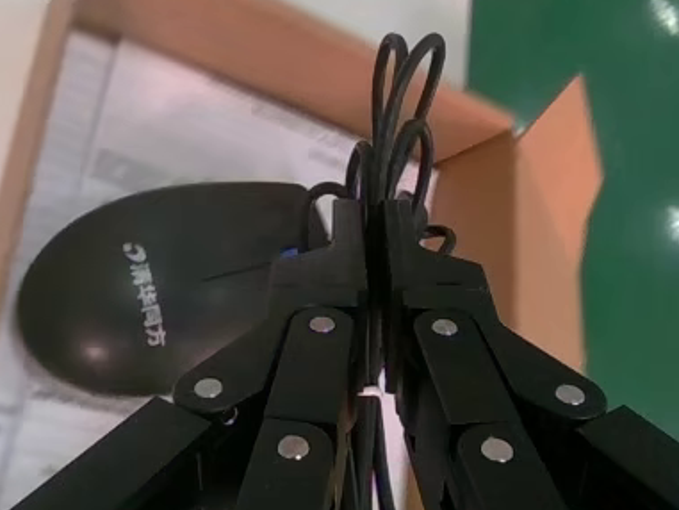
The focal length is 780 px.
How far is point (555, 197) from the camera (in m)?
0.302
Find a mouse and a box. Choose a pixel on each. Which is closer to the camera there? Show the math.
Mouse: at (147, 284), depth: about 22.2 cm
Box: at (519, 179), depth: about 28.2 cm
Comparison: 22.2 < 28.2
Closer: mouse
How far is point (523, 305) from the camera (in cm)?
25.9
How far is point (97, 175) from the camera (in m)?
0.240
